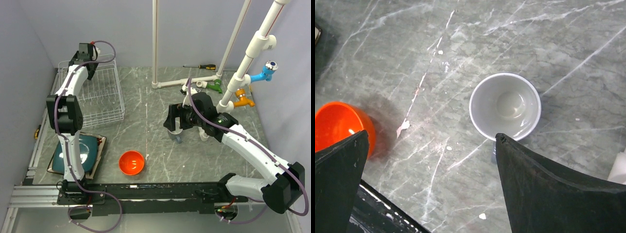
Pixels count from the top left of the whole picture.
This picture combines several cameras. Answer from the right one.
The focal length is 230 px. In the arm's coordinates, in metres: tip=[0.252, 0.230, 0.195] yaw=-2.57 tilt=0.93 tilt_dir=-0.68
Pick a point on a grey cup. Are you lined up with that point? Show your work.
Grey cup: at (505, 106)
Going straight down, the gripper lands at: (470, 125)
Error right in the picture: about 0.024 m
Error up in the picture: about 0.020 m
Picture right, in the arm's axes = (cos(yaw), sin(yaw)) = (cos(-2.57), sin(-2.57)) = (-0.841, -0.541)
Picture up, in the arm's axes = (-sin(yaw), cos(yaw)) = (0.541, -0.841)
Move = error right * picture right + error up * picture up = 0.024 * (-0.841, -0.541) + 0.020 * (0.541, -0.841) = (-0.009, -0.030) m
Target = tip + move = (0.252, 0.230) + (-0.009, -0.030) = (0.243, 0.200) m
Distance to move = sqrt((-0.009)^2 + (-0.030)^2) = 0.031 m
Lined up (within 0.02 m)? 0.031 >= 0.02, so no
